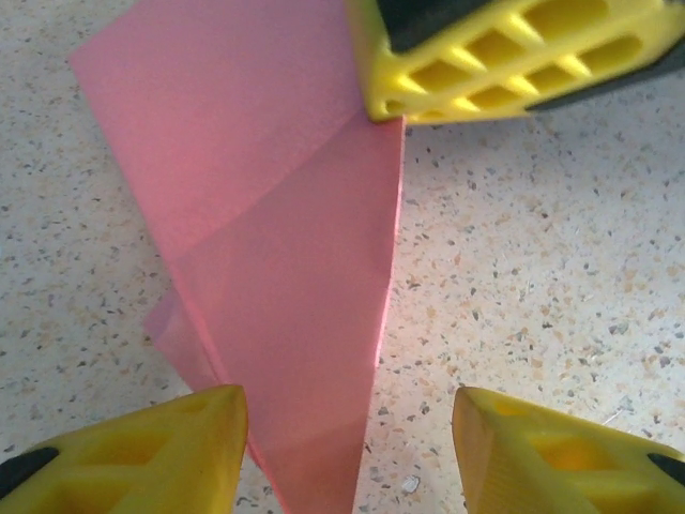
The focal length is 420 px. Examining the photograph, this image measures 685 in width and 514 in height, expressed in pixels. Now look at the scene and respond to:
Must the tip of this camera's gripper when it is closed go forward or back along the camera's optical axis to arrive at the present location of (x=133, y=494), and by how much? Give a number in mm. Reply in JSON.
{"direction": "back", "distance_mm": 38}

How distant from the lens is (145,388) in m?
0.13

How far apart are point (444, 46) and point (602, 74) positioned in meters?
0.03

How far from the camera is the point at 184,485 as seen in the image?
62 millimetres

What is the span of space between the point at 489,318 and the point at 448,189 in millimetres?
51

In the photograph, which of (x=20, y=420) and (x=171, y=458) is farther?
(x=20, y=420)

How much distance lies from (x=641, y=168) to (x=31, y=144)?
0.826ft

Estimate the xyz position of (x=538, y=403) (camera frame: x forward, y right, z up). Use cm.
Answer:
(12.3, 5.9, -4.4)

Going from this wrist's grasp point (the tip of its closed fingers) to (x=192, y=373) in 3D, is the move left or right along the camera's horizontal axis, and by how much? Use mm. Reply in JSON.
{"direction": "left", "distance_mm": 50}

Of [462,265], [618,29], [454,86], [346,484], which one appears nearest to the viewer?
[618,29]

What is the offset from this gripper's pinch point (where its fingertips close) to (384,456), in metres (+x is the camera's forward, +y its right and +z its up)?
(0.028, 0.011, -0.024)

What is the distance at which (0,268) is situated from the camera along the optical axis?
158mm

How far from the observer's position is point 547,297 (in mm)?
136

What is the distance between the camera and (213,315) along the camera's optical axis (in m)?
0.14

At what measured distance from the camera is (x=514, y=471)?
0.201 feet

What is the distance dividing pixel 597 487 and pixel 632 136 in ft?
0.49

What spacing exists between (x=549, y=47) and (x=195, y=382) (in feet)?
0.42

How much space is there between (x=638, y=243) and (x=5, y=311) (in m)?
0.23

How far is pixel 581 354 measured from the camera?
5.03 inches

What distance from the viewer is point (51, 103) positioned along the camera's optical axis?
19.3 cm

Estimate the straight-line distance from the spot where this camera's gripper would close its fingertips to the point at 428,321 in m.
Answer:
0.05

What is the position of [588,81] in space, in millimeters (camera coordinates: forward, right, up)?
(77, 46, 33)

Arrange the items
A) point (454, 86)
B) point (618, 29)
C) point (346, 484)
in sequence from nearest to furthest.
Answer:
point (618, 29) → point (454, 86) → point (346, 484)

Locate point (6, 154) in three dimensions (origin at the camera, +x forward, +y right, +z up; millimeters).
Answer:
(182, -148, 45)

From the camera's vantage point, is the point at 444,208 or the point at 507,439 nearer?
the point at 507,439

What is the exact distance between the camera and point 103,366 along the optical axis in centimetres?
13.9

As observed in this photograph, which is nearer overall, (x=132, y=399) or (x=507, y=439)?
(x=507, y=439)
